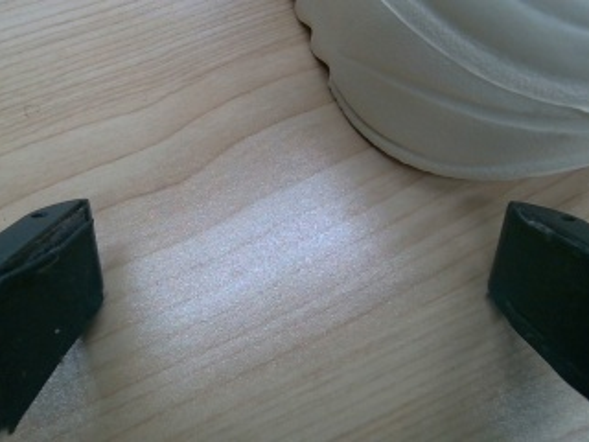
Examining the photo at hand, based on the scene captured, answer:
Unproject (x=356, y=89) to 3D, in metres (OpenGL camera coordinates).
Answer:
(0.017, 0.036, -0.110)

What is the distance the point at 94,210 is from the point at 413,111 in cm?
8.6

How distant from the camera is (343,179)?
0.377ft

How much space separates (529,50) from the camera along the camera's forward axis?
0.246ft

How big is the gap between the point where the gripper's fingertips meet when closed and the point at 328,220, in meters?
0.007

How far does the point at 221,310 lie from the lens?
0.099 metres

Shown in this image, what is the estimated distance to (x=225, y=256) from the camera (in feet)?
0.339

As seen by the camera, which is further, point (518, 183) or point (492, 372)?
point (518, 183)

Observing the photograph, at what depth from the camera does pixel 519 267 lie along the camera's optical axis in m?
0.083

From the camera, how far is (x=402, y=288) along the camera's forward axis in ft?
0.345

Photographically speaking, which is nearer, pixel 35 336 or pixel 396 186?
pixel 35 336

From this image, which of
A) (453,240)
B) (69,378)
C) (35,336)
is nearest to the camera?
(35,336)

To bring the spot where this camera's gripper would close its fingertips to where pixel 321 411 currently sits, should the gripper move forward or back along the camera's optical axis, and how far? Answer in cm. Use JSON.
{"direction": "back", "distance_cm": 1.9}

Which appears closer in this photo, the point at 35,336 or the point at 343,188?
the point at 35,336

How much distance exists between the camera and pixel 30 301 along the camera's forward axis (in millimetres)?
63

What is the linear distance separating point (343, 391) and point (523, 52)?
8.0cm

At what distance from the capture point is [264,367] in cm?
9.5

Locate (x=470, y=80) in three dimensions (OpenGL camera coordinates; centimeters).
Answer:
(3.6, 2.9, -8.3)

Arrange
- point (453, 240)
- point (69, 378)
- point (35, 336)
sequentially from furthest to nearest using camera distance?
1. point (453, 240)
2. point (69, 378)
3. point (35, 336)

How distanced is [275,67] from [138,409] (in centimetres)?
10.4

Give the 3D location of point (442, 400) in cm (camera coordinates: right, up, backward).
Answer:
(3.5, -4.3, -9.6)

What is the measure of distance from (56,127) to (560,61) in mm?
124

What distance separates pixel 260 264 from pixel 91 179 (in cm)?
5.3

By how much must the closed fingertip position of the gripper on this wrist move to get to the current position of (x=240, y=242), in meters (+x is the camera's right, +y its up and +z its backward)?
(-0.018, -0.004, 0.007)

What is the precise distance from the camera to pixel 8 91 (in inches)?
4.53

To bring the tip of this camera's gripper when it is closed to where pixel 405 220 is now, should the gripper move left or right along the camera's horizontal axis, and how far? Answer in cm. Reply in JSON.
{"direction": "right", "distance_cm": 2.7}
